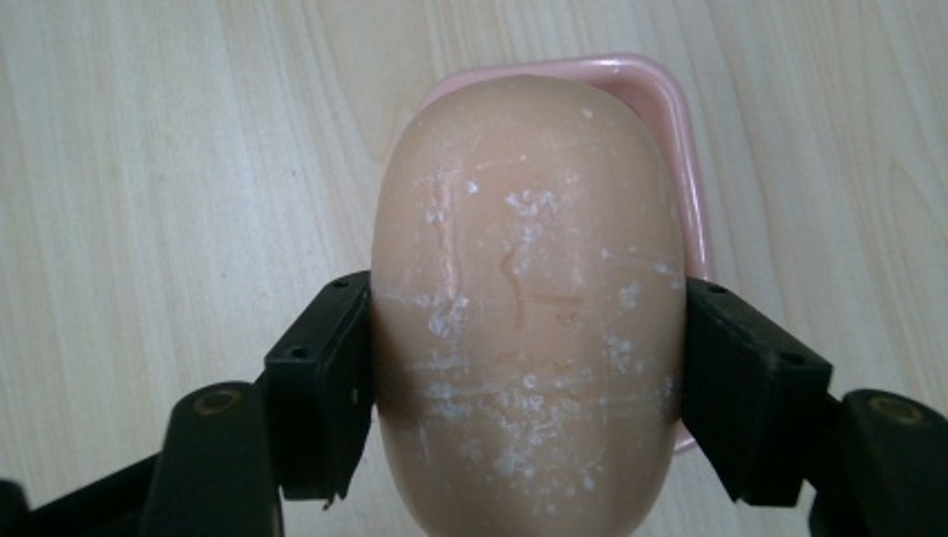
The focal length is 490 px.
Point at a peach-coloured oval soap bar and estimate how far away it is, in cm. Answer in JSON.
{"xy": [528, 274], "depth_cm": 7.2}
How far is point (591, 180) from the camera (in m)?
0.073
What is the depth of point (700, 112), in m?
0.181
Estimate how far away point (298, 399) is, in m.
0.066
